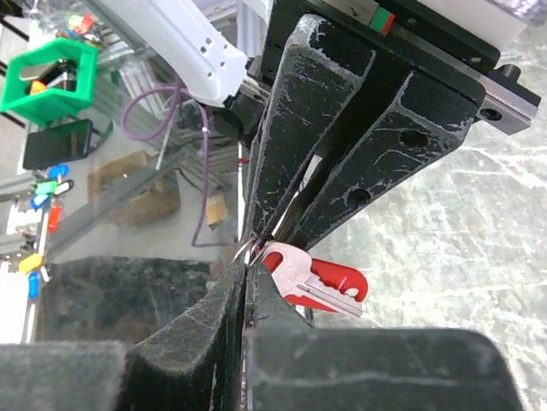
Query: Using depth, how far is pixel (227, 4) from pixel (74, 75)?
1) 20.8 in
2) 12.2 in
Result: 2
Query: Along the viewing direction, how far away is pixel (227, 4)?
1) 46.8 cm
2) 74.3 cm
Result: 2
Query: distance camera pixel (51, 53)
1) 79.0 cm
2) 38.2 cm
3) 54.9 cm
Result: 1
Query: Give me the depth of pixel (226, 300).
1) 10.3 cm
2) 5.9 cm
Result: 1
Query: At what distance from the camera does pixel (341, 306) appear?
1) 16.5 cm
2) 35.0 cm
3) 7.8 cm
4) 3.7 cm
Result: 1
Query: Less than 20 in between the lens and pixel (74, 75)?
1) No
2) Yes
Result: 1
